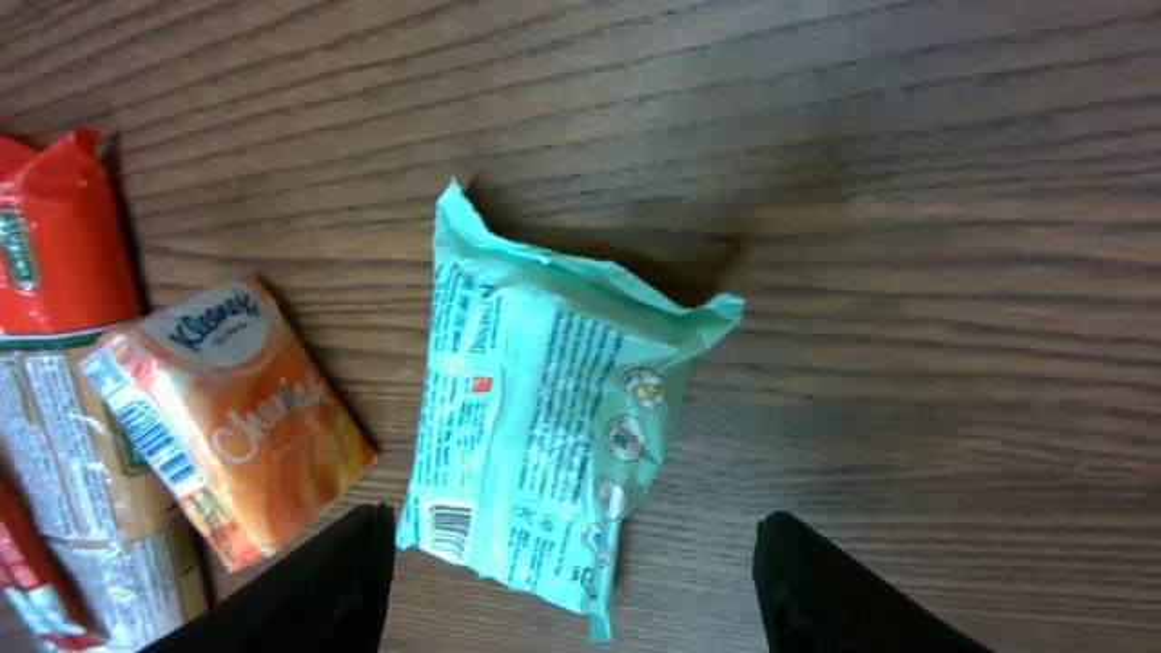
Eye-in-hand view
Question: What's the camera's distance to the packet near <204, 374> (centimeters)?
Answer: Approx. 16.0 cm.

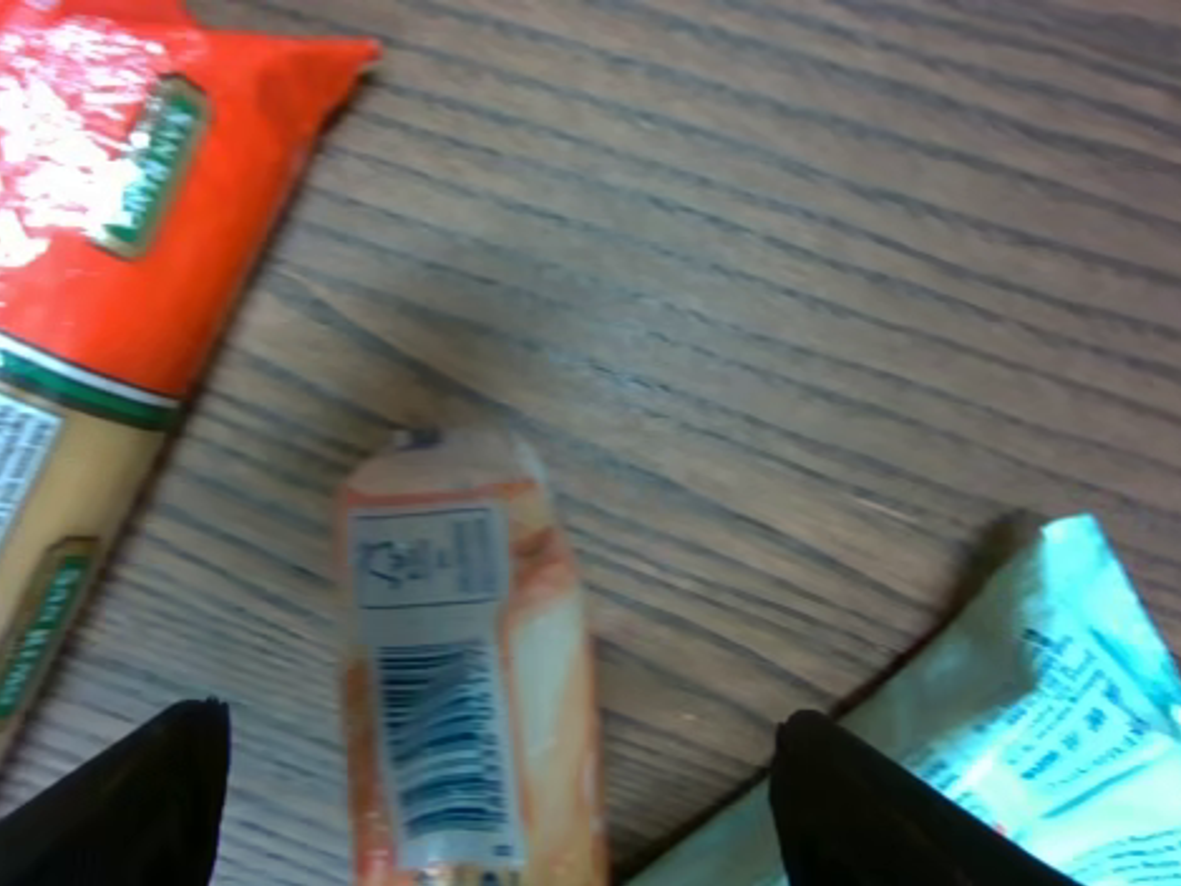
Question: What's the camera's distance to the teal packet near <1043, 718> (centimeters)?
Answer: Approx. 12.1 cm.

